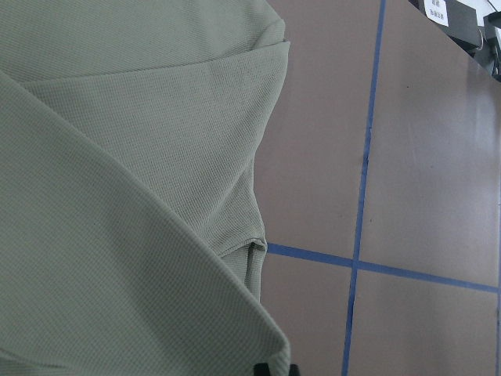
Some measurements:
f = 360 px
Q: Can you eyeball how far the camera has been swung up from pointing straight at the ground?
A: roughly 35 degrees
